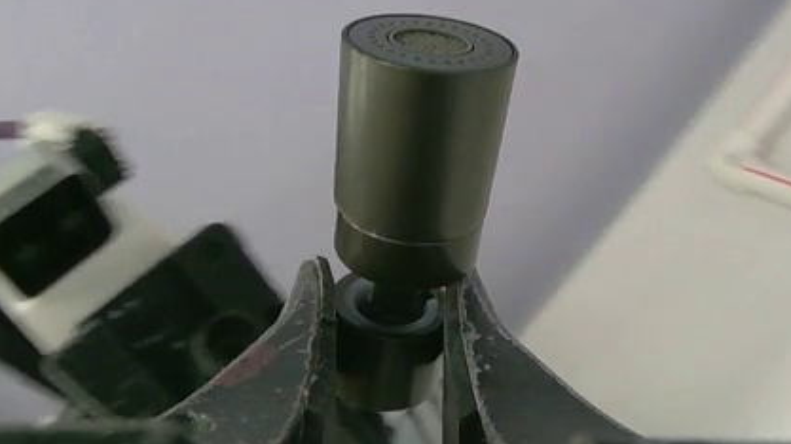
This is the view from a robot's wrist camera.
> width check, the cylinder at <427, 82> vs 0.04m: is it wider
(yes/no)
No.
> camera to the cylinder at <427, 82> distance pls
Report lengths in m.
0.105
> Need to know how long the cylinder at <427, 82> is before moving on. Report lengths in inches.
1.7
